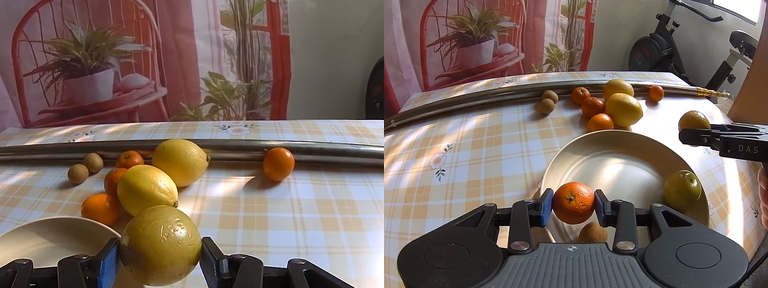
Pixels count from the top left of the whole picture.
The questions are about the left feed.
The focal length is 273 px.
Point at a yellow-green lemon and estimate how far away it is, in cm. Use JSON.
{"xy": [160, 245], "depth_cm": 11.7}
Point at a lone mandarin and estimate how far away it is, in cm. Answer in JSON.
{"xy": [278, 163], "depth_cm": 27.9}
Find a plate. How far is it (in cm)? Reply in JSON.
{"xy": [46, 235], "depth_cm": 25.8}
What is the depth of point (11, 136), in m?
0.576
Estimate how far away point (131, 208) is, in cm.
25.9
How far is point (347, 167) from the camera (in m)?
0.287
